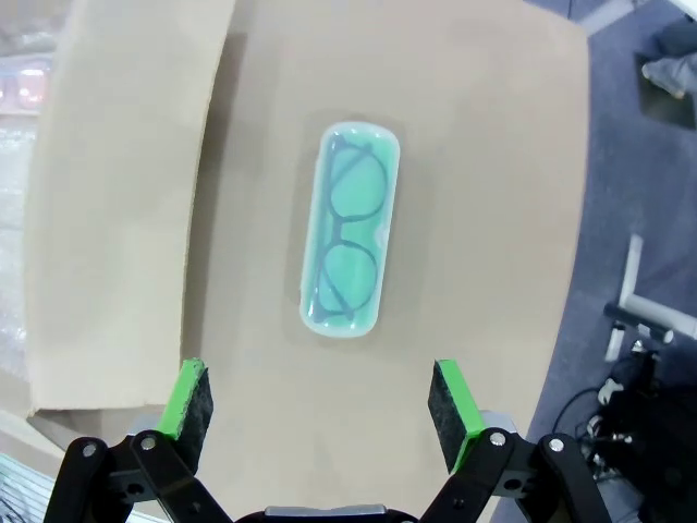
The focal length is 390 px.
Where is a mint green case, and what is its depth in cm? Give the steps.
Location: (351, 231)
Edges: (333, 337), (363, 122)
Apparent size = sqrt((363 - 333)^2 + (337 - 122)^2) = 217 px
Actual size ≈ 17.3 cm
Depth = focal length * actual size / apparent size = 390 * 17.3 / 217 = 31.1 cm
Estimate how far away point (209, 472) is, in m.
0.34
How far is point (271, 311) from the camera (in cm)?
32.1
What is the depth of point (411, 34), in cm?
29.3
